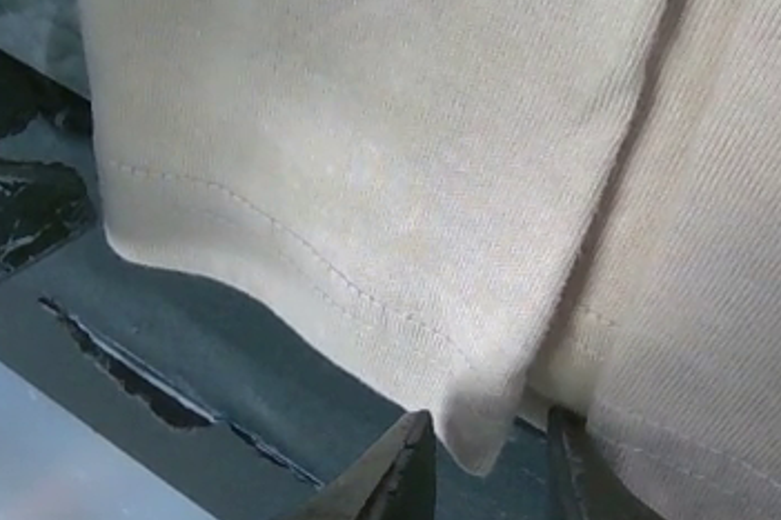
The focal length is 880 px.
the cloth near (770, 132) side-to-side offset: 3 centimeters right
